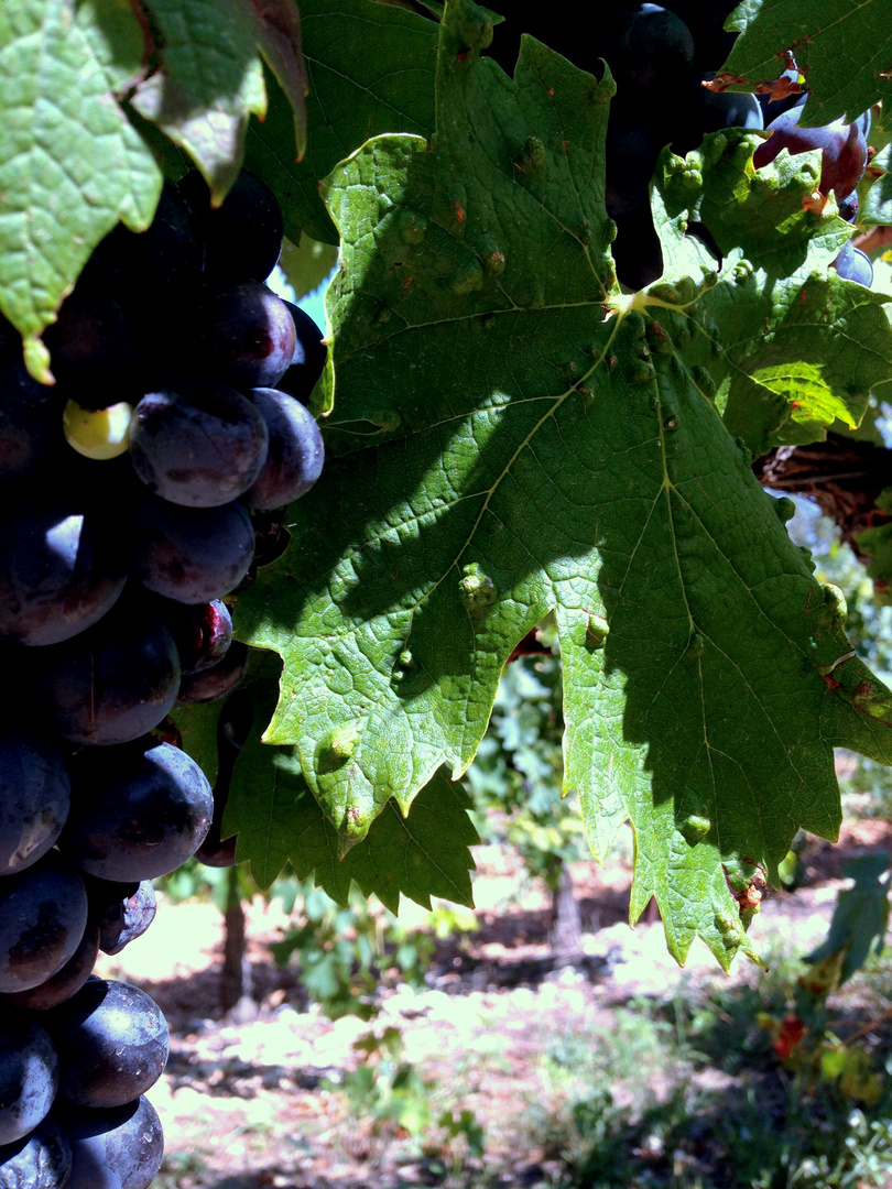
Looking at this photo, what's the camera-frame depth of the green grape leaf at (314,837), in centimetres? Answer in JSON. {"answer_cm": 27}
